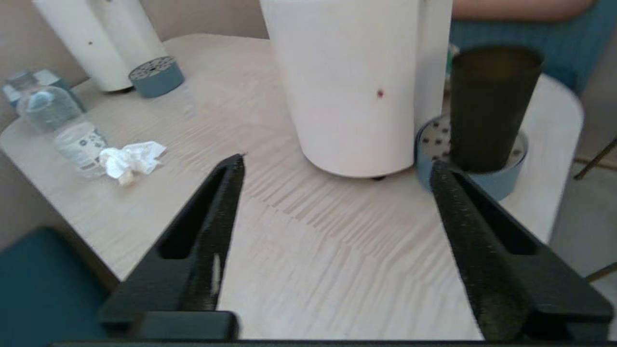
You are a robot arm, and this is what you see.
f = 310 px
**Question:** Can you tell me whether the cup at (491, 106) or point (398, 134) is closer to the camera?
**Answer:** The nearer one is the cup at (491, 106).

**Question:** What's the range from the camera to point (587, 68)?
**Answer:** I'd estimate 998 mm.

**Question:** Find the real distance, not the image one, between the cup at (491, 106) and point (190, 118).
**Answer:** roughly 586 mm

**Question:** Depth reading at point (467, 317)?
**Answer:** 288 mm.

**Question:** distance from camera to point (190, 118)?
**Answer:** I'd estimate 685 mm.

